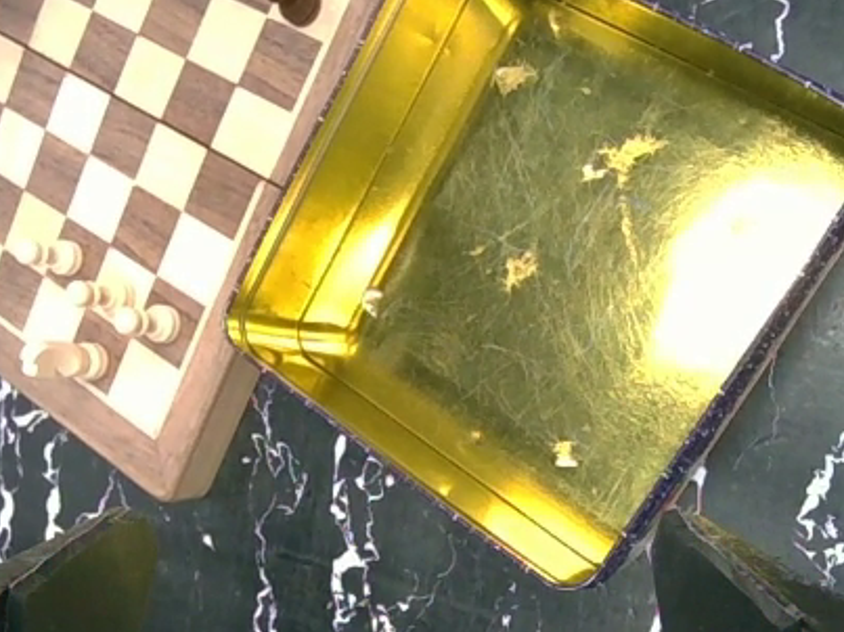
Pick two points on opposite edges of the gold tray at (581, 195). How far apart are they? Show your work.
Physical size ≈ 17.2 cm
Edges: (310, 142), (757, 371)
Apparent size = √((757 - 310)² + (371 - 142)²) = 502 px
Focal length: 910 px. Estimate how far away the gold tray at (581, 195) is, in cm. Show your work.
Distance = focal length × physical size / apparent size = 910 × 17.2 / 502 = 31.2 cm
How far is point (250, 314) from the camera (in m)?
0.342
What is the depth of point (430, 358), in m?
0.361
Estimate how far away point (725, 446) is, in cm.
31.8
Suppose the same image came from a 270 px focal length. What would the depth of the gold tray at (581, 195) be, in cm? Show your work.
Distance = focal length × physical size / apparent size = 270 × 17.2 / 502 = 9.3 cm
